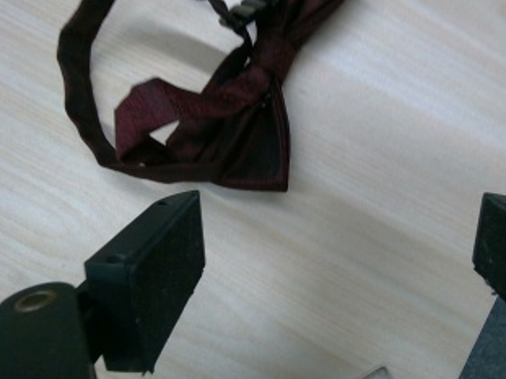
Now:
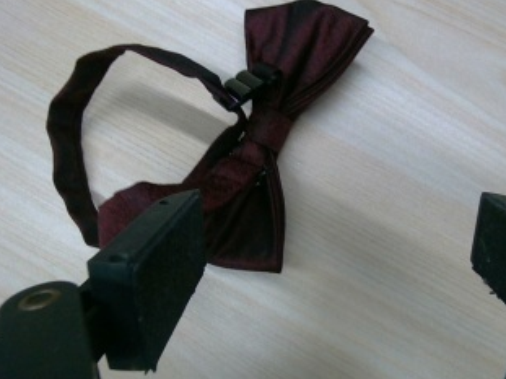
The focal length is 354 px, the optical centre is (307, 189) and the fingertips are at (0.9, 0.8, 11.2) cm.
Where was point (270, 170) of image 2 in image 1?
[275, 94]
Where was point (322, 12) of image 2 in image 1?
out of view
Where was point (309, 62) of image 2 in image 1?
out of view
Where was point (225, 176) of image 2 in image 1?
[233, 93]
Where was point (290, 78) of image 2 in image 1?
[293, 6]
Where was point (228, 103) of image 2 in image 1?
[234, 23]
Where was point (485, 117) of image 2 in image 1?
[482, 48]
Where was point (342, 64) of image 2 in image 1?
out of view
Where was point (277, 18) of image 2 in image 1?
out of view
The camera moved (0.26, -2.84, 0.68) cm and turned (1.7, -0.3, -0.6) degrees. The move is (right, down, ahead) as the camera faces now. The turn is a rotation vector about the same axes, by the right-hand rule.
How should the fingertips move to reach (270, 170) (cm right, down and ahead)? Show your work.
Match in image 1: (275, 94)
Lens distortion: small
Without the rotation = (275, 94) rotated by (-1.7, 0.3, 0.6) degrees = (278, 105)
Shift in y = 105 − 170 = -65 px
Pixels from centre = 105 − 189 = -84 px
Depth = (focal length × move down − pixels from centre × move ahead) / shift = (354 × (-2.84) − (-84) × 0.68) / (-65) = (-1005.36 − (-57.12)) / (-65) = -948.24 / (-65) = 14.6 cm
Right of the camera = (x − centre x) × depth / focal length = (270 − 307) × 14.6 / 354 = -1.5 cm
Down from the camera = (y − centre y) × depth / focal length = (170 − 189) × 14.6 / 354 = -0.8 cm
From the fingertips = (right, down, depth) − fingertips = (-1.5, -0.8, 14.6) − (0.9, 0.8, 11.2) = (-2.4, -1.6, 3.4) cm
Between the fingers? no
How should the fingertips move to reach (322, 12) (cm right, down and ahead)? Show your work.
Match in image 1: out of view, so can't triangulate
Depth by eye ≈ 15.2 cm
Right of the camera = (x − centre x) × depth / focal length = (322 − 307) × 15.2 / 354 = 0.6 cm
Down from the camera = (y − centre y) × depth / focal length = (12 − 189) × 15.2 / 354 = -7.6 cm
From the fingertips = (right, down, depth) − fingertips = (0.6, -7.6, 15.2) − (0.9, 0.8, 11.2) = (-0.3, -8.4, 4.0) cm
Between the fingers? no
